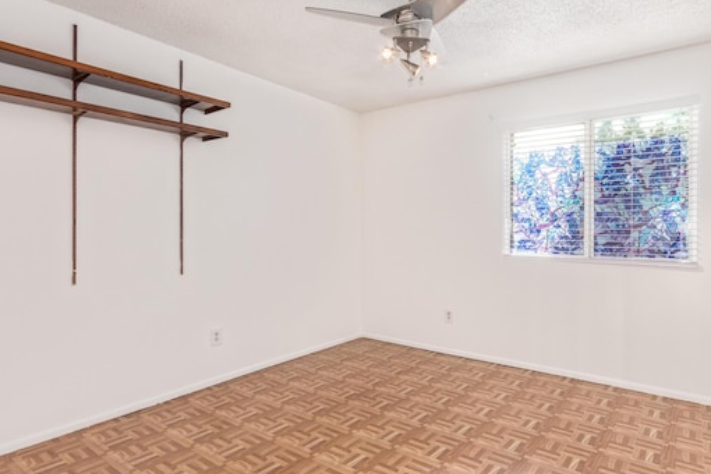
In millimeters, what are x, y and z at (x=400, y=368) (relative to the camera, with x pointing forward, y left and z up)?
(3740, -403, -1142)

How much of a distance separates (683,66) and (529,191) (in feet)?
4.57

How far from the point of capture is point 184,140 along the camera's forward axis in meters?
3.27

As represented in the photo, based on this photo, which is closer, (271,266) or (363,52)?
(363,52)

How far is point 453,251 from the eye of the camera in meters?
4.11

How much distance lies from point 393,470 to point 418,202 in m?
2.70

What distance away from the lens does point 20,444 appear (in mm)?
2528

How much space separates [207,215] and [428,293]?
7.19ft

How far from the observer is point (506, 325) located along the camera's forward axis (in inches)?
148

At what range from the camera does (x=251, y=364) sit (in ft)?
12.3

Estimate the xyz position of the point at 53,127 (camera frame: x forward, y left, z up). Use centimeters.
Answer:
(266, 173, 63)

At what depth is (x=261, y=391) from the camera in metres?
3.31

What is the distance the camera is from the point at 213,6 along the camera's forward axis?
2.55 metres

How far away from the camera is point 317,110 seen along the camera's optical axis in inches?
169

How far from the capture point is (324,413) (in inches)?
113

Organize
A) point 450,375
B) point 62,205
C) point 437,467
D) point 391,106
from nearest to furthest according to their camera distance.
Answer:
point 437,467
point 62,205
point 450,375
point 391,106

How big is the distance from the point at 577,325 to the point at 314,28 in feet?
9.66

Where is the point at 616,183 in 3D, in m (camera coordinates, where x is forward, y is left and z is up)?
(3.18, -2.02, 0.41)

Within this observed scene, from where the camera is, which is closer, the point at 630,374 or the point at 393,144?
the point at 630,374

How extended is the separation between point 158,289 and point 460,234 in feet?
8.42

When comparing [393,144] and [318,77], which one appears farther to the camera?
[393,144]

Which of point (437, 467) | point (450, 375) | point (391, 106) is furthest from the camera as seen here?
point (391, 106)

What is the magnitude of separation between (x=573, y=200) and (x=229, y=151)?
2.82m
